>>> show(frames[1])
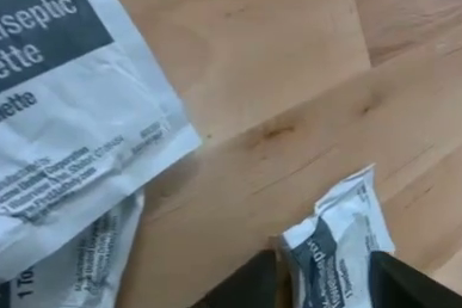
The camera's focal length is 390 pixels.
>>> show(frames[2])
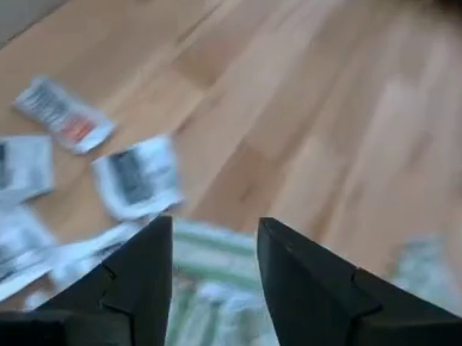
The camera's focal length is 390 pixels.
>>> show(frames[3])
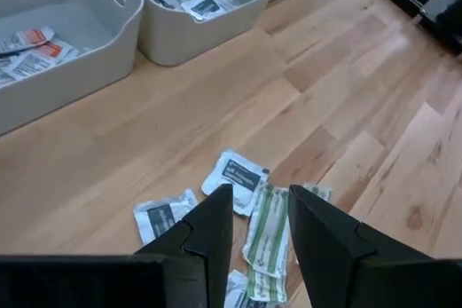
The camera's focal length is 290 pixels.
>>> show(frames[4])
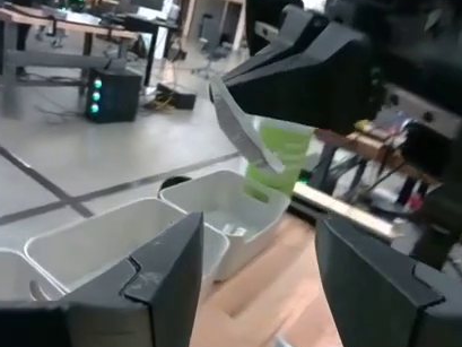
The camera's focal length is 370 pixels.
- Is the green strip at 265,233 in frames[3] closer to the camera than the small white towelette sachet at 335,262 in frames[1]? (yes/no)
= no
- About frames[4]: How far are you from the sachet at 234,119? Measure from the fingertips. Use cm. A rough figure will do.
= 9
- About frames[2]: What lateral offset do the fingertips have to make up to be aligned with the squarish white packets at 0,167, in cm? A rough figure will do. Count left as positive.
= 12
